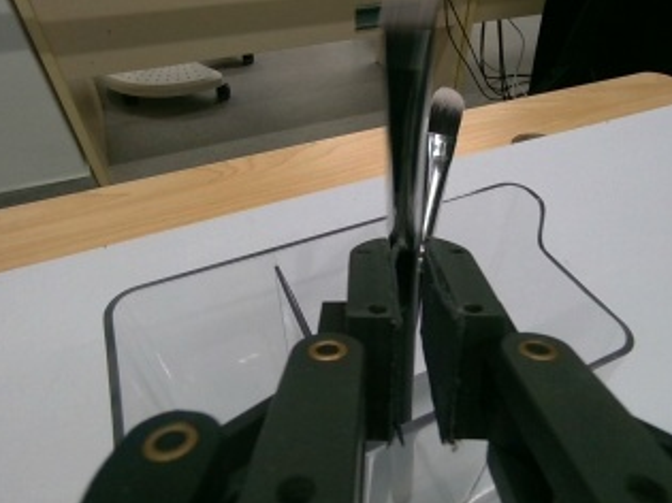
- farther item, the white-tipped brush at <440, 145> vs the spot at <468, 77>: the spot at <468, 77>
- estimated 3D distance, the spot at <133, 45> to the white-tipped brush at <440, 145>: 126.4 cm
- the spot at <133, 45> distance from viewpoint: 116.0 cm
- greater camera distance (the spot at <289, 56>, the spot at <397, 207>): the spot at <289, 56>
